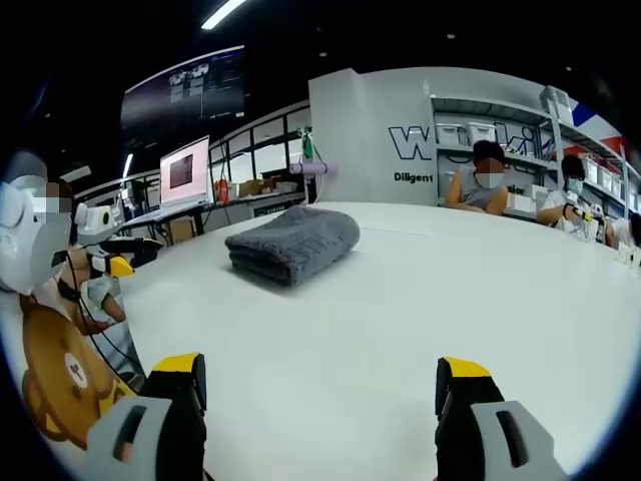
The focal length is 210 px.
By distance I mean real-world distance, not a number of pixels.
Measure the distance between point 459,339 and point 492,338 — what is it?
0.04 meters

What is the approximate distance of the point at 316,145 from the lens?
2673 mm

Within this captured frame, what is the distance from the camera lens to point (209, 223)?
6.202 feet

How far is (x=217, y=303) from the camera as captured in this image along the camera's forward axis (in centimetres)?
27.7

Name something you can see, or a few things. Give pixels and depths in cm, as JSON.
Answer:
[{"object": "monitor", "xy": [186, 171], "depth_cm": 66.1}, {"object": "table", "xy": [422, 301], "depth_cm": 24.1}]

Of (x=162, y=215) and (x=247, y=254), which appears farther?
(x=162, y=215)

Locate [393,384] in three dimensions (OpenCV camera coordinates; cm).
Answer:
(5.7, 10.1, 14.0)

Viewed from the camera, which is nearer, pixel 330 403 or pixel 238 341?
pixel 330 403

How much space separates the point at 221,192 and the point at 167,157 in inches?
64.56

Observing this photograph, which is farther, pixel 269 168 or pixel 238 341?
pixel 269 168

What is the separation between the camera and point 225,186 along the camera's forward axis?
223.1 centimetres

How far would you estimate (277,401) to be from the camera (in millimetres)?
134

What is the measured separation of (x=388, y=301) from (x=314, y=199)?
281.4 centimetres

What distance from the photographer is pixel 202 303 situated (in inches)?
10.89

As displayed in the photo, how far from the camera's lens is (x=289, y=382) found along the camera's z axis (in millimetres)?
153

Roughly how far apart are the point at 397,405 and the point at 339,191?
283.4 centimetres

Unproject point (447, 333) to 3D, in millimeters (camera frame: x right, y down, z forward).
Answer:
(130, 79, 181)

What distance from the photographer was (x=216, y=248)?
54.7 cm
